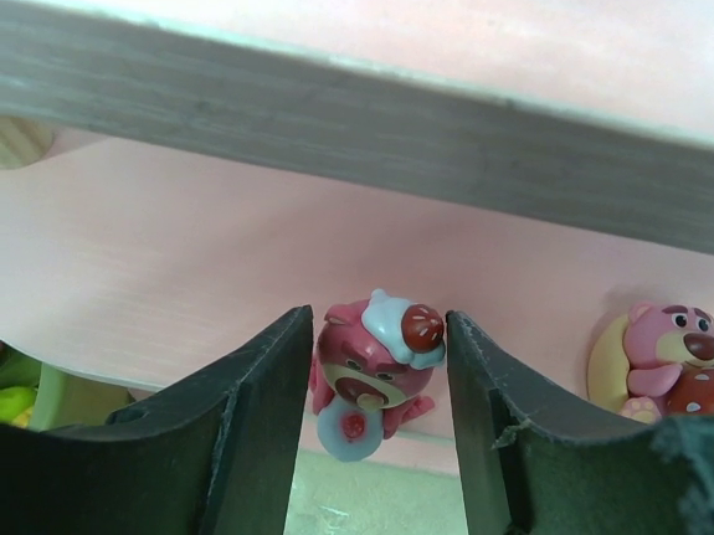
<question>State the distance between the gripper fingertips and the pink toy at pixel x=379, y=349.</question>
<answer>My estimate: 0.6 in.</answer>
